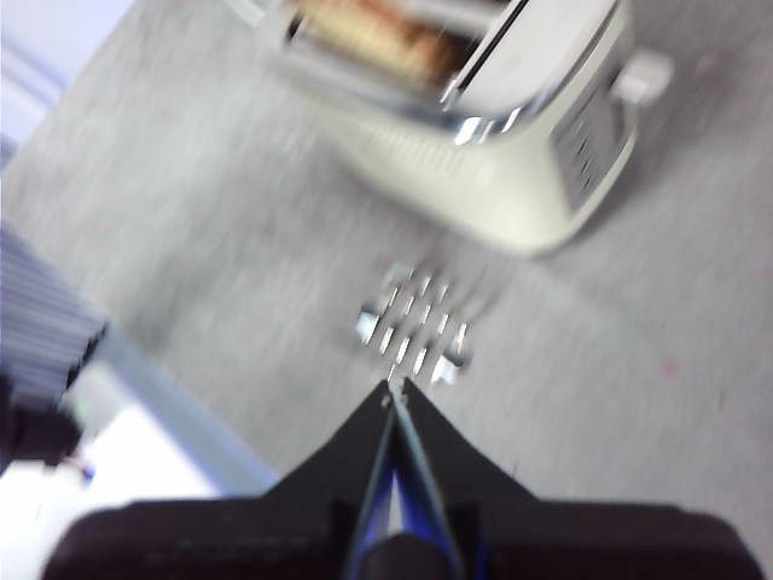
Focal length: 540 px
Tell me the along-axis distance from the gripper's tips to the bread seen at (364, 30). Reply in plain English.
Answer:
Close to 26.0 cm.
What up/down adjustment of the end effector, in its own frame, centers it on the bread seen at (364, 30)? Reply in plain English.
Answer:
9.7 cm up relative to the gripper axis.
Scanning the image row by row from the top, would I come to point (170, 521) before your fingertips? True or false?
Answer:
False.
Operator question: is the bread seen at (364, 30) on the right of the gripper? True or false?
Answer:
false
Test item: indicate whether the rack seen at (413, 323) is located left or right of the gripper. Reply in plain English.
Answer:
For the rack seen at (413, 323), it's right.
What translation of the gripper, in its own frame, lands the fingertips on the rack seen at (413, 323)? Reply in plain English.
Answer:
Shift 1.5 cm right, 12.6 cm down and 32.3 cm forward.
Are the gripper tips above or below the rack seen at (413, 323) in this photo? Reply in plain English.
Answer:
In the photo, the gripper tips are below the rack seen at (413, 323).
